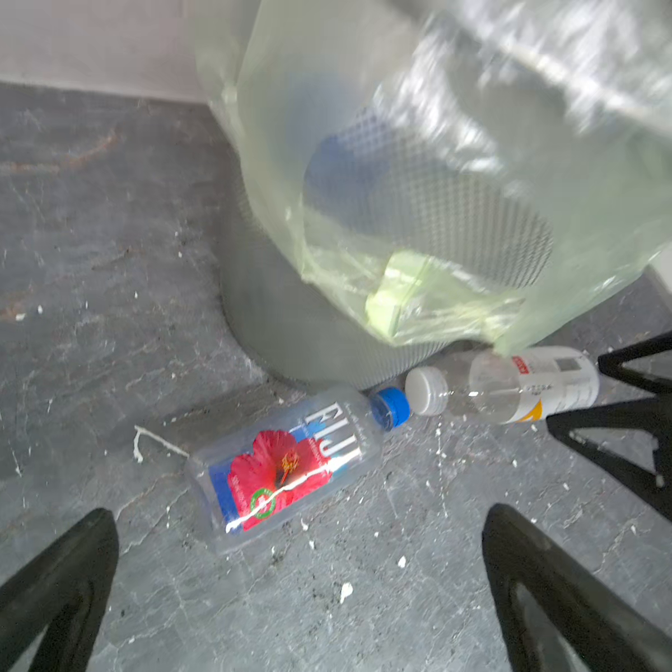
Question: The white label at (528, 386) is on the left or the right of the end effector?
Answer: right

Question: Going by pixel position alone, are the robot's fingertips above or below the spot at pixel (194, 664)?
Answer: above

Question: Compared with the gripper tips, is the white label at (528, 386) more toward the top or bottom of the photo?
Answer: top

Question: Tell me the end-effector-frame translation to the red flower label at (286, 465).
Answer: left: 0.4 inches, down: 3.8 inches, forward: 4.5 inches

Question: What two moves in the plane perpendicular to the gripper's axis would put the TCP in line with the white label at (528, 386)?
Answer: right: 7.9 inches, down: 4.2 inches

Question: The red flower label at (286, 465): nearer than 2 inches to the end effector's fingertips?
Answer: no

